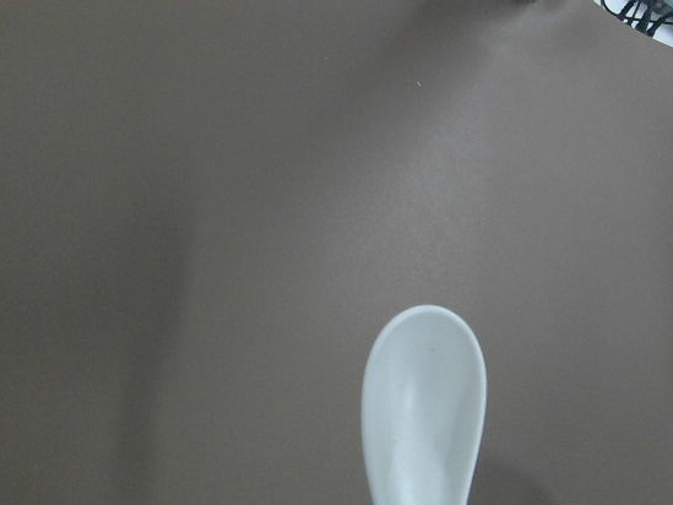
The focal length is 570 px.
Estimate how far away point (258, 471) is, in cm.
31.1
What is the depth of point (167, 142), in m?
0.35
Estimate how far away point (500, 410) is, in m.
0.38
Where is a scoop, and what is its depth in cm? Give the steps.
Position in the image: (425, 380)
Edge pixels: (363, 443), (477, 450)
Span in the image = √((477 − 363)² + (450 − 443)²) = 114 px
Real span ≈ 3.3 cm
Distance from the camera = focal length × real span ÷ span in the image = 570 × 3.3 ÷ 114 = 16.5 cm
